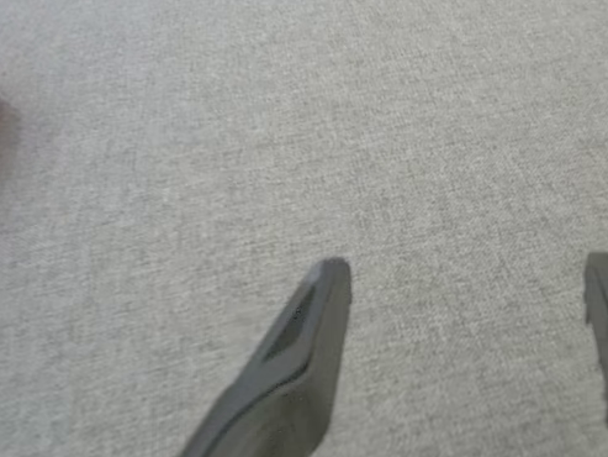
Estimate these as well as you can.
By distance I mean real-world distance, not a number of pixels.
The segment joining point 41,183 and point 238,241 has a length of 3 inches.
Of point 311,241 and point 41,183, the one nearer the lens is point 311,241.
A straight line from point 349,353 to point 331,125 would be 3 inches long.
Looking at point 398,6 and point 349,353, the camera sits closer to point 349,353.
The camera sees point 331,125 at a depth of 7 inches.
